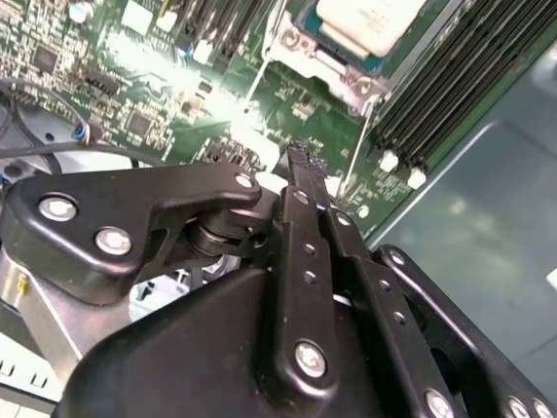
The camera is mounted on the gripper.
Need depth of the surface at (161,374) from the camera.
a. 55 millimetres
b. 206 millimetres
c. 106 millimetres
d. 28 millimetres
a.
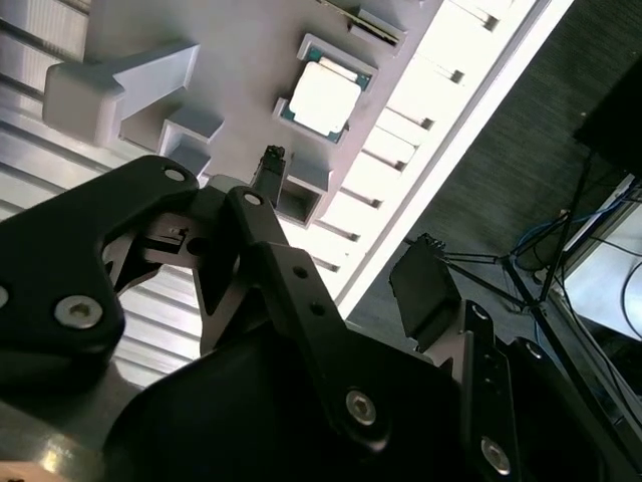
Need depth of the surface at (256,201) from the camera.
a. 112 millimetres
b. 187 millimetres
a.
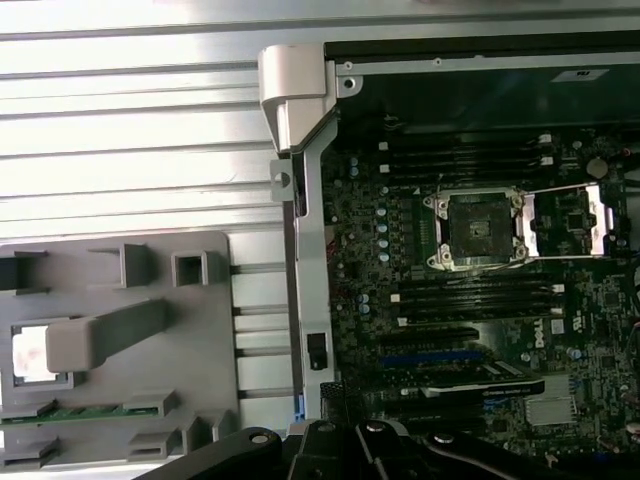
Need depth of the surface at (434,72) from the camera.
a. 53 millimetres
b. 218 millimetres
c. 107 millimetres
b.
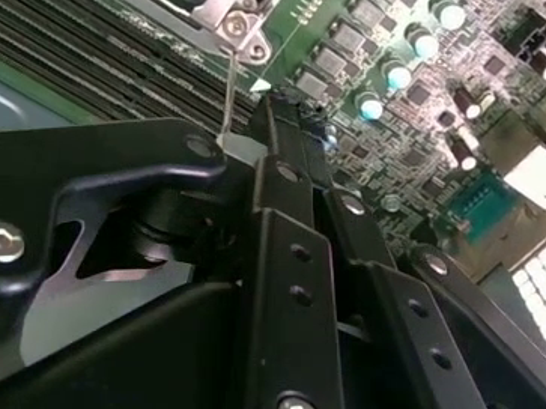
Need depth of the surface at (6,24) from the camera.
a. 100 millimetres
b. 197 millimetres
b.
